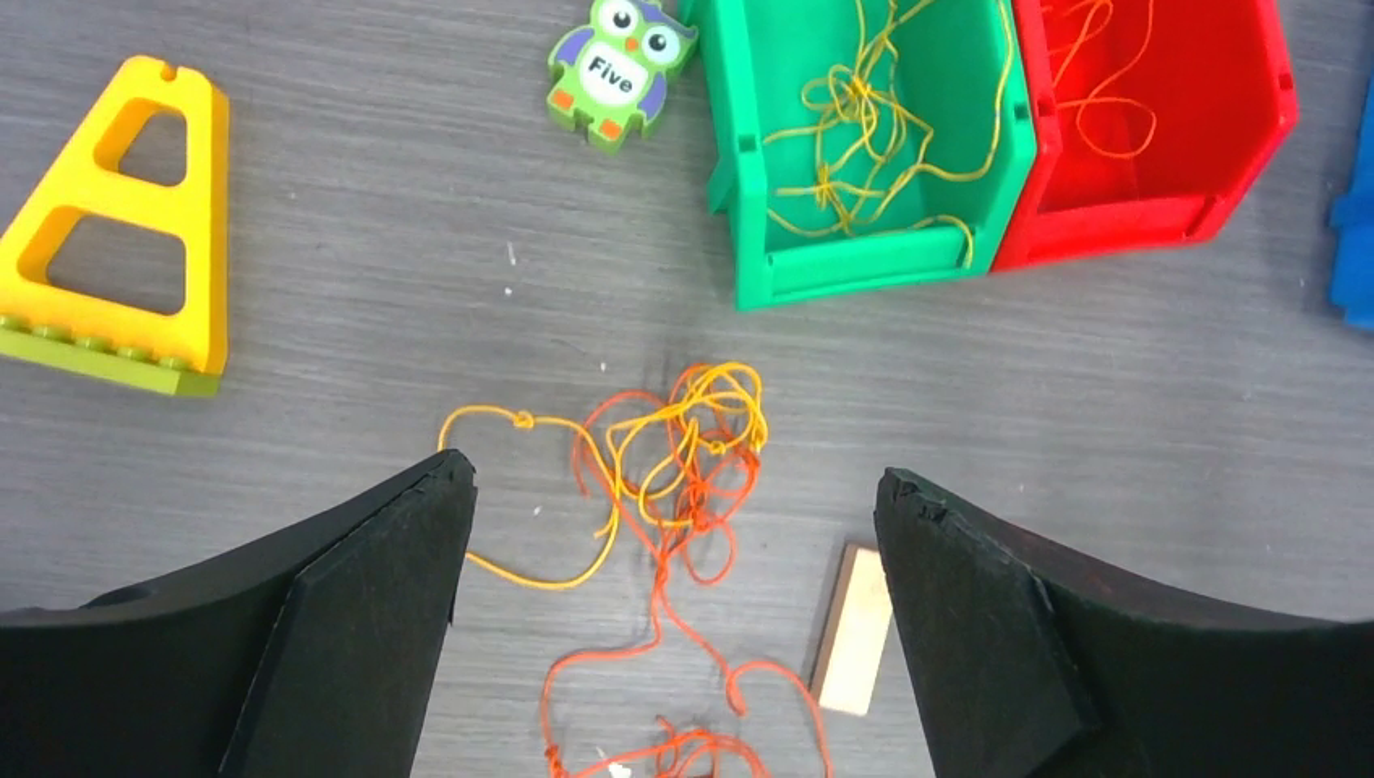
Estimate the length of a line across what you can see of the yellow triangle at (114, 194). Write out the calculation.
Physical size ~ 11.5 cm
Edges: (114, 76), (114, 350)
Size in the image = 350 - 76 = 274 px
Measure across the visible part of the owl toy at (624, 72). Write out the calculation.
Physical size ~ 5.3 cm
Edges: (564, 36), (665, 97)
Size in the image = sqrt((665 - 564)**2 + (97 - 36)**2) = 118 px
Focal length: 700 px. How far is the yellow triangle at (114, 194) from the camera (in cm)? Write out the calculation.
Depth = focal length * physical size / size in the image = 700 * 11.5 / 274 = 29.4 cm
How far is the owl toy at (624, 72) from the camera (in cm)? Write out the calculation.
Depth = focal length * physical size / size in the image = 700 * 5.3 / 118 = 31.4 cm
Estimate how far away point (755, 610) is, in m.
0.334
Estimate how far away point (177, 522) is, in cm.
30.3
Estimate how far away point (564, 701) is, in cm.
32.1
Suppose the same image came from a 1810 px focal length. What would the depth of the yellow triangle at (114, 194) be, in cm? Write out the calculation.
Depth = focal length * physical size / size in the image = 1810 * 11.5 / 274 = 76.0 cm
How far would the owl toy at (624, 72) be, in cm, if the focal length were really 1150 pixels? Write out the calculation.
Depth = focal length * physical size / size in the image = 1150 * 5.3 / 118 = 51.7 cm
